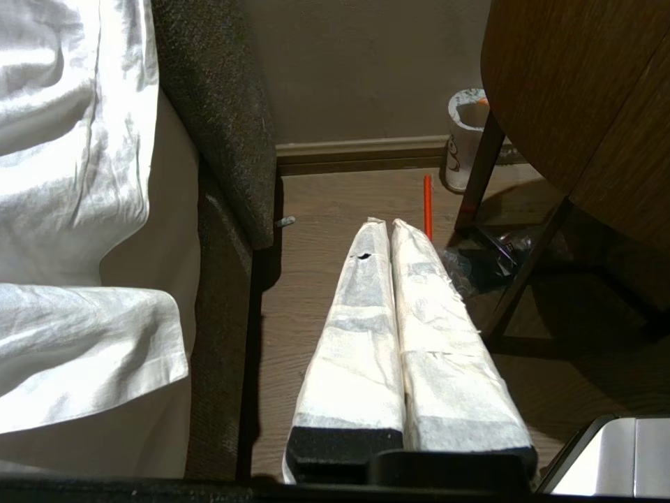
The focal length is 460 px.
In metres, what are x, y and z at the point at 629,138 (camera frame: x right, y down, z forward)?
(0.183, -0.070, 0.275)

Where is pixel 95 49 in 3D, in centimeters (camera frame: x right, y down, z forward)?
(-15.2, -12.8, 29.0)

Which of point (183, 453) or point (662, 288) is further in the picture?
point (662, 288)

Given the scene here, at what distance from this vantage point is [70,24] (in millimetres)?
278

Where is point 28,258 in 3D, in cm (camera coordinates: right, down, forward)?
(-14.8, 0.4, 22.0)

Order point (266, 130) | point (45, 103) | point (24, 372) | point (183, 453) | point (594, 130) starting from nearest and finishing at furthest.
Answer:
point (24, 372) < point (45, 103) < point (594, 130) < point (183, 453) < point (266, 130)

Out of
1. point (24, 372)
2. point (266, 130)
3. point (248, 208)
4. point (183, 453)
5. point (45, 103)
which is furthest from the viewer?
point (266, 130)

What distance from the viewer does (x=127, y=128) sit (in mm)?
297

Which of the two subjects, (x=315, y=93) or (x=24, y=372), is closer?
(x=24, y=372)

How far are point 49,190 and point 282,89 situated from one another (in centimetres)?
62.3

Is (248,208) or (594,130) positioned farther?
(248,208)

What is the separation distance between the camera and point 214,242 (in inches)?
21.38

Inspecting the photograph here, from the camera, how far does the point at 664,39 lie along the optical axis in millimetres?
225

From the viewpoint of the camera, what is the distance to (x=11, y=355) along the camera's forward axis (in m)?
0.20

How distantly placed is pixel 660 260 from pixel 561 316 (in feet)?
0.73

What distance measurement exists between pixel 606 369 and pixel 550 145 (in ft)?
1.79

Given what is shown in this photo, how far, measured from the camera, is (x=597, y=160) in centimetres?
30.4

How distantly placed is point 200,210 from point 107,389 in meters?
0.32

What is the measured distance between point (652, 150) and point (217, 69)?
1.364ft

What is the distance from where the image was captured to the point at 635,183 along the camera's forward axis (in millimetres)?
292

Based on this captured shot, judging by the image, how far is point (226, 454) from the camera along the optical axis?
544 millimetres

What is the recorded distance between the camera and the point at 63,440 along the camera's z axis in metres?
0.24

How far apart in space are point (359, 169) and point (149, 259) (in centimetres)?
68.0
